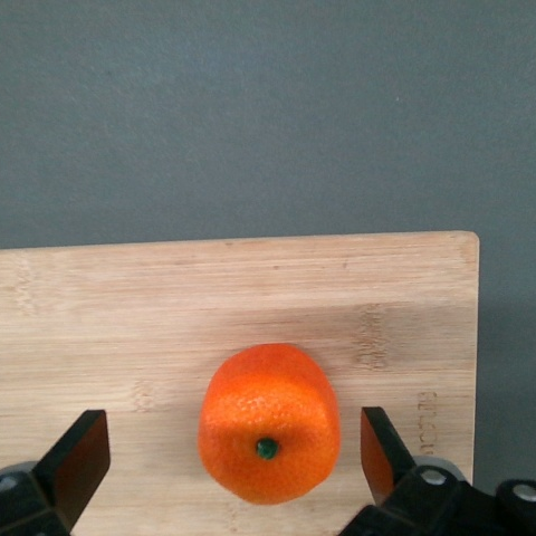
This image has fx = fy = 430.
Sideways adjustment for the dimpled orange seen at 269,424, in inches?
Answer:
Right 0.5 inches
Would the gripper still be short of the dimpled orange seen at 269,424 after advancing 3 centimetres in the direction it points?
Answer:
No
